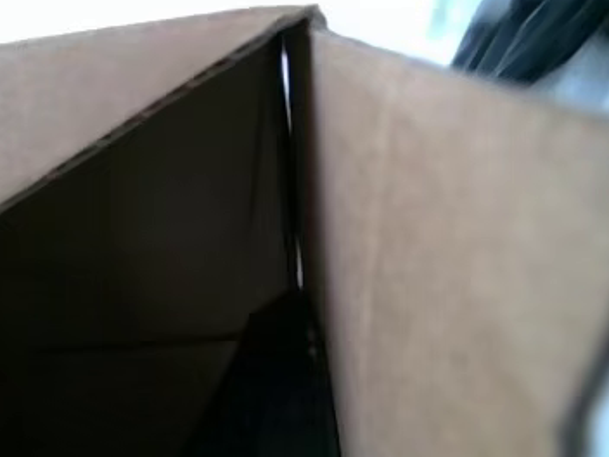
Find a small cardboard box and give the pixel. Answer: <457, 295>
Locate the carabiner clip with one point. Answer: not in view
